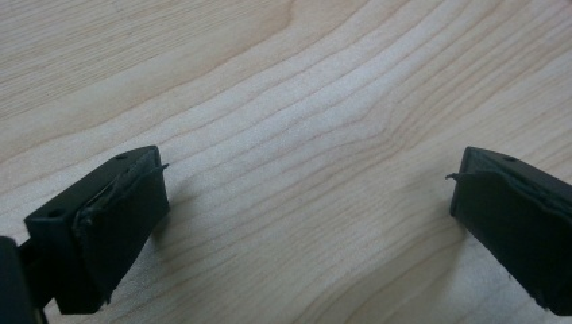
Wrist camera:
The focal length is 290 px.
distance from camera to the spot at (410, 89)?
Approximately 116 mm.
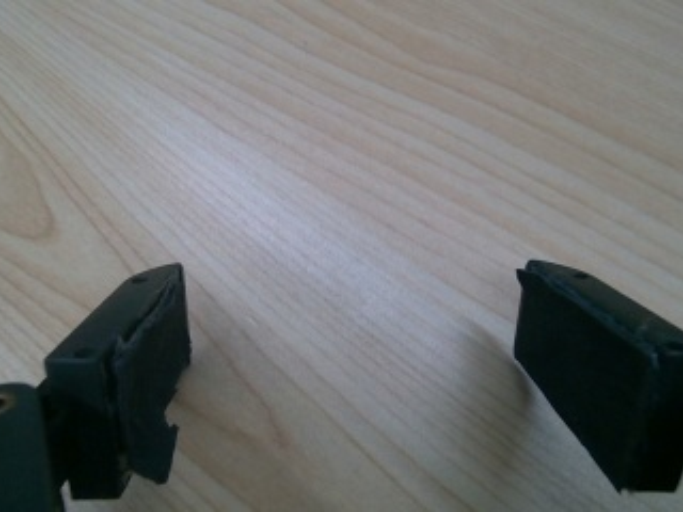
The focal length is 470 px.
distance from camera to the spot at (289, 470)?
Approximately 98 mm.
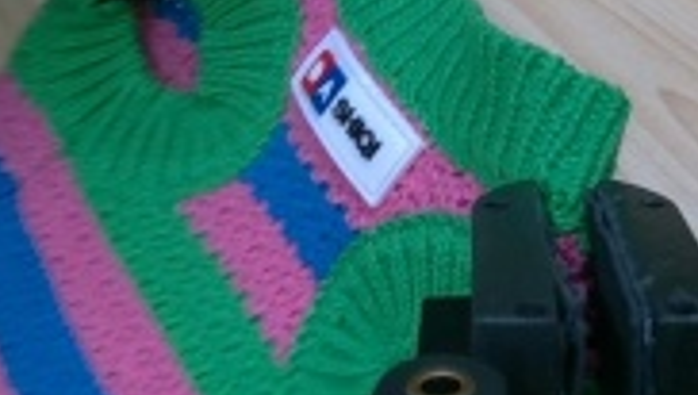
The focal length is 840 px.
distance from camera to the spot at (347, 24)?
Approximately 156 mm.
